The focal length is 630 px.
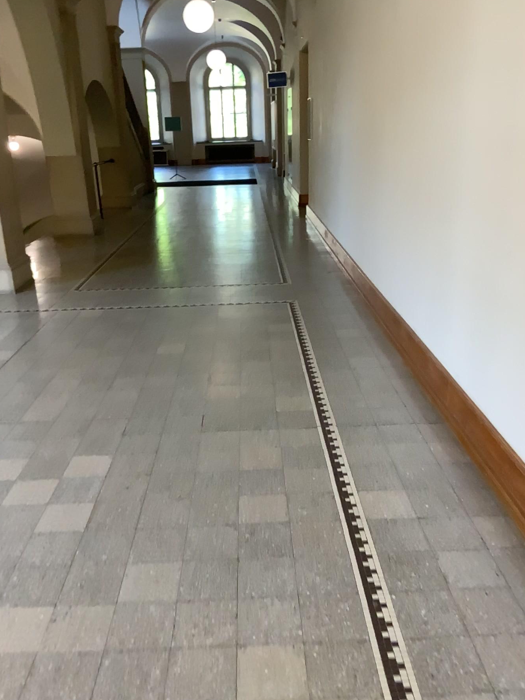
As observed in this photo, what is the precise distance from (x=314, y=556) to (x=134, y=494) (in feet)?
2.79

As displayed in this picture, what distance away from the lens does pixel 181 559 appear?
2286 millimetres

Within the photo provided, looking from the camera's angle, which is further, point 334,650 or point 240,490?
point 240,490

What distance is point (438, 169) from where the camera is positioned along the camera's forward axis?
332cm

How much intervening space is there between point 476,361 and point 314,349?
156 centimetres

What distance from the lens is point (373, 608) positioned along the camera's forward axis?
204cm

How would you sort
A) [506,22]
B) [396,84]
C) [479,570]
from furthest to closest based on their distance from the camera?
[396,84]
[506,22]
[479,570]

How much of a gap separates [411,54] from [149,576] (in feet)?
10.6

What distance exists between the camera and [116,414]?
11.3 ft

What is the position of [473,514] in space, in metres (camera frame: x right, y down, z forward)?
(0.83, 0.64, 2.49)

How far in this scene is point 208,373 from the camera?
4.00m

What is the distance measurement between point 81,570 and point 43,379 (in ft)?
6.46

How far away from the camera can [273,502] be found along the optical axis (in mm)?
2611

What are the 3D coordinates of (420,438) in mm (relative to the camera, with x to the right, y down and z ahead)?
(776, 432, 3116)

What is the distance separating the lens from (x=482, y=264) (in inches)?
109

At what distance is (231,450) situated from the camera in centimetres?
305

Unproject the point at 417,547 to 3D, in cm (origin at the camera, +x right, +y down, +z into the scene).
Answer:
(56, 72, 232)

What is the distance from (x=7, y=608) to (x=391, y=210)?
346 centimetres

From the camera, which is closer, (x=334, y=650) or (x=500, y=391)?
(x=334, y=650)

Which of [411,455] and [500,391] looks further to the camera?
[411,455]

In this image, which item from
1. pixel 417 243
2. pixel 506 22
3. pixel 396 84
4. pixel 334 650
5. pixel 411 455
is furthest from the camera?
pixel 396 84

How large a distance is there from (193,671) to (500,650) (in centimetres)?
89

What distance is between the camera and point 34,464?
2943 millimetres
